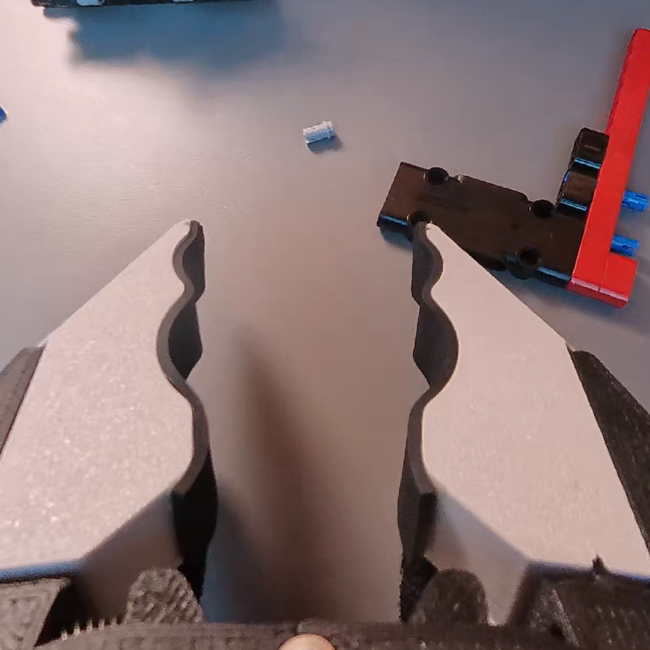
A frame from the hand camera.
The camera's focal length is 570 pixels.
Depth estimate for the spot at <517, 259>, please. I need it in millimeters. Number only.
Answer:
162
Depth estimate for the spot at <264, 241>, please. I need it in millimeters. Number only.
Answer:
173
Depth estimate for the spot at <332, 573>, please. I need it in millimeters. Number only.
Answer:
144
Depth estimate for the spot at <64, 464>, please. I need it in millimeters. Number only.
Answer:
74
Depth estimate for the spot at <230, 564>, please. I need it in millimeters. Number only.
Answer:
145
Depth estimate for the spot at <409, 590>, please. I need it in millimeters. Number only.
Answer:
142
